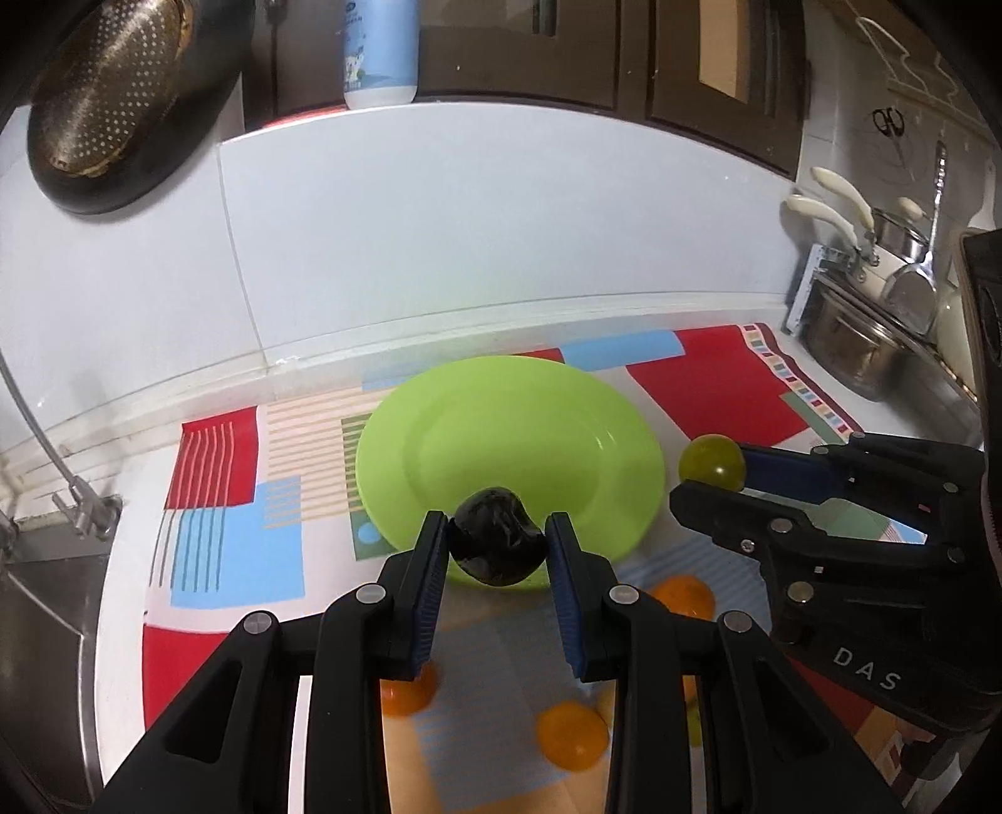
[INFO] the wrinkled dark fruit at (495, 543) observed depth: 105 millimetres
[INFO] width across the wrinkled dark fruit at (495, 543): 26 millimetres
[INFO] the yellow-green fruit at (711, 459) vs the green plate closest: The yellow-green fruit
